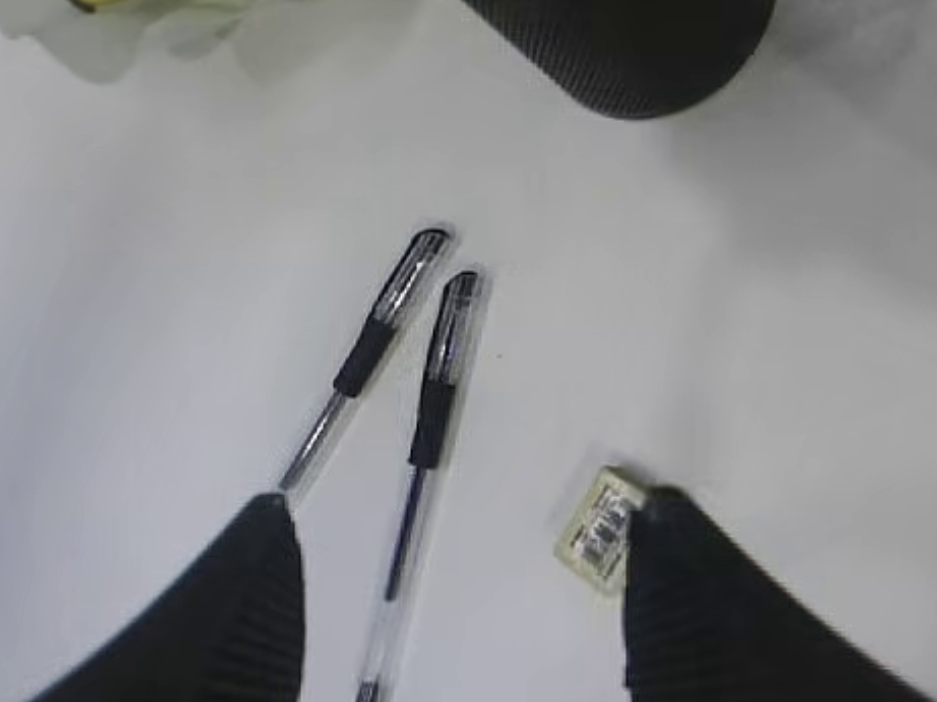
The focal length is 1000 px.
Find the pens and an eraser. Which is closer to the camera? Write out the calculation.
Pens: pixel (423, 452), depth ≈ 33.9 cm
Eraser: pixel (600, 523), depth ≈ 30.4 cm
Comparison: 30.4 < 33.9
Closer to the camera: eraser
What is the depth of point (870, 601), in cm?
27.4
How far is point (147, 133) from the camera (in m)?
0.45
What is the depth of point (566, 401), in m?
0.33
